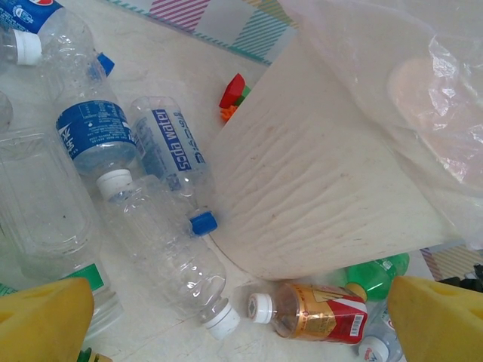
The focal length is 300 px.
What is the depth gap between the gripper fingertips and the green bottle at (370,279), along the approach direction only? Answer in inches. Round it.
=> 9 in
relative position of the brown bottle at (303,312) wrt fingertips in gripper coords
Answer in inches. Round it.
=> 3 in to the right, 7 in down, 6 in forward
With respect to the gripper, is the green bottle at (370,279) located on the left or on the right?
=> Right
